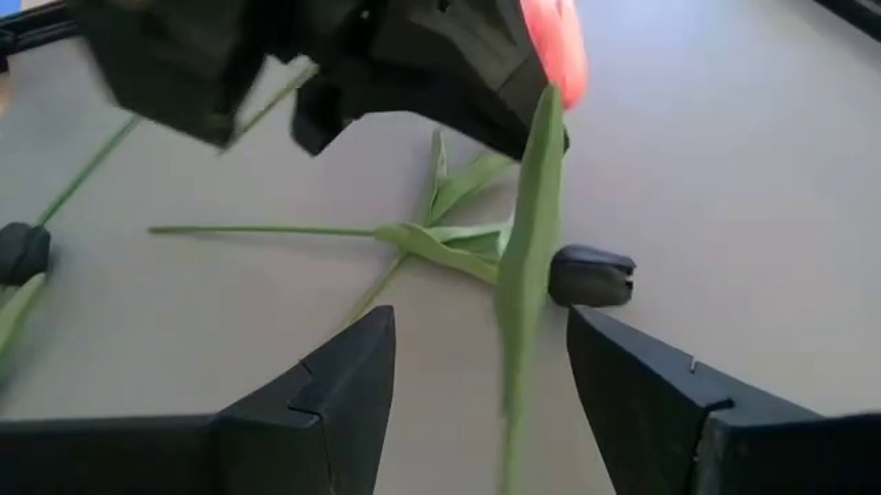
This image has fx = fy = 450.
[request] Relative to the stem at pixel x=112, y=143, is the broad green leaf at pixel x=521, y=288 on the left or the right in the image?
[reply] right
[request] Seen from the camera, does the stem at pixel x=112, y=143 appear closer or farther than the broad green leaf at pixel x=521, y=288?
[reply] farther
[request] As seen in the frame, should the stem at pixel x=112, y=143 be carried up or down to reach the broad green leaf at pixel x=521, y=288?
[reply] down
